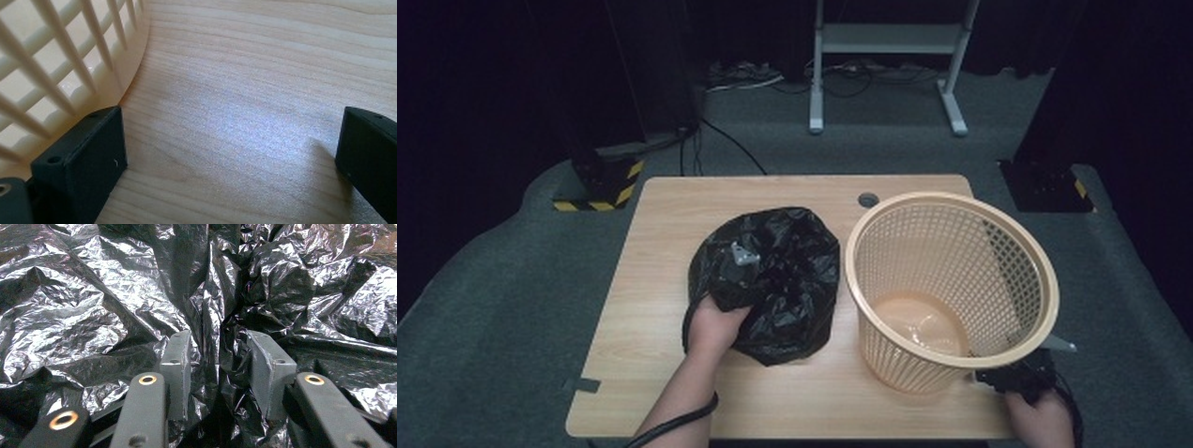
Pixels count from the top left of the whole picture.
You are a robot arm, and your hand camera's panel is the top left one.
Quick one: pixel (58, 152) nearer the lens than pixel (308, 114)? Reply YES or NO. YES.
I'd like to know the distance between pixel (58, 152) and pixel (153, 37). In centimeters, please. 8.3cm.
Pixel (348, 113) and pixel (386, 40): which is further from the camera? Pixel (386, 40).
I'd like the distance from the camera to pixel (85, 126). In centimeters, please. 7.5cm.
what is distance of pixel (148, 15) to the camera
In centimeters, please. 12.6cm.
